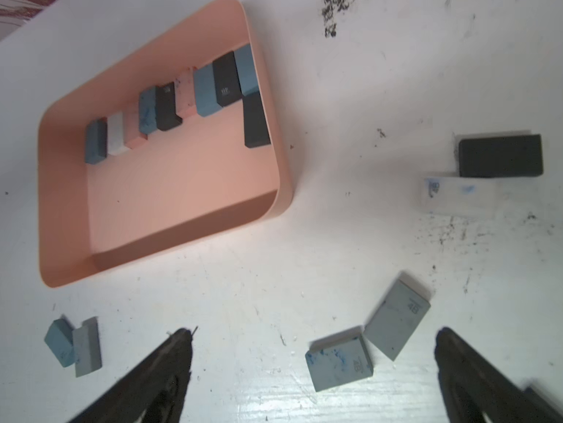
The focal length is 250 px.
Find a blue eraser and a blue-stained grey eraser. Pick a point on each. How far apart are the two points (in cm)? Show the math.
Blue eraser: pixel (244, 54), depth ≈ 23.4 cm
Blue-stained grey eraser: pixel (339, 364), depth ≈ 17.7 cm
Gap in the image plane ≈ 25.3 cm
Depth gap = 23.4 - 17.7 = 5.7 cm
Distance = √(gap in the image plane² + depth gap²) = √(25.3² + 5.7²) = 25.9 cm
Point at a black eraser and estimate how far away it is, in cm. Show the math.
Location: (502, 156)
Edge pixels: (499, 137), (501, 177)
Size in the image = √((501 - 499)² + (177 - 137)²) = 40 px
Physical size ≈ 2.5 cm
Distance = focal length · physical size / size in the image = 250 · 2.5 / 40 = 15.6 cm
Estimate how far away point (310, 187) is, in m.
0.210
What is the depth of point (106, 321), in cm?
26.4
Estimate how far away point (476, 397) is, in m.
0.072
